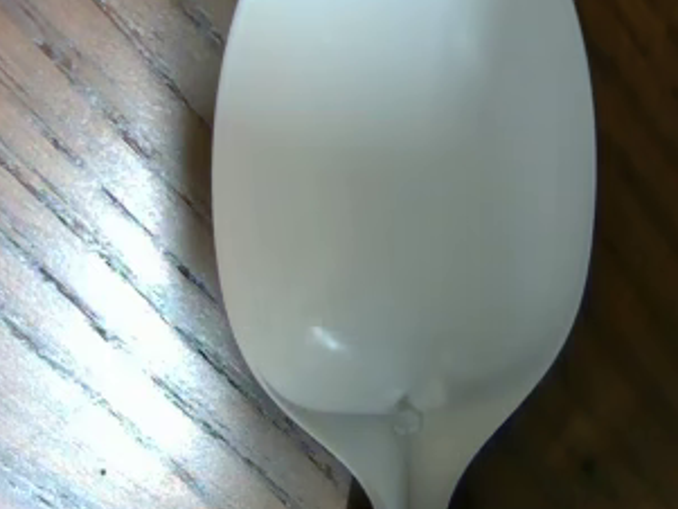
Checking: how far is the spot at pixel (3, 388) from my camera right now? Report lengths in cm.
That's 8.8 centimetres.
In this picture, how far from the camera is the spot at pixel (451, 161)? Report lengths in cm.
It's about 7.1 centimetres away.
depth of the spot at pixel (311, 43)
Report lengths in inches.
Close to 2.7 inches.
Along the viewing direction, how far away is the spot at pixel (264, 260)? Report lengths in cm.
Approximately 7.7 centimetres.
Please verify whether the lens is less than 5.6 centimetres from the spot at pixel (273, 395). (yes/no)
No
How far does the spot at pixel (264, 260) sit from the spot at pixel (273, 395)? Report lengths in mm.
The distance is about 17 millimetres.
